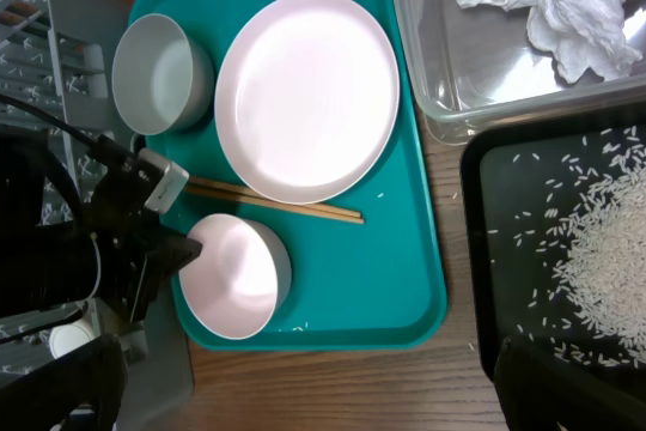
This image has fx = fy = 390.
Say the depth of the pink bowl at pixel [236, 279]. about 412mm
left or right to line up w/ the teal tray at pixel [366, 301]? right
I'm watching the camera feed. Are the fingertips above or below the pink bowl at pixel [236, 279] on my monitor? below
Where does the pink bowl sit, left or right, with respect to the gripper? left
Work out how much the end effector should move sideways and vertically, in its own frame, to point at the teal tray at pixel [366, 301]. 51mm right, then 146mm down
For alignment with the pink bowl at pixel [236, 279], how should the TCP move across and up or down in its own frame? 79mm left, then 163mm down
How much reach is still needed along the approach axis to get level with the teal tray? about 215mm
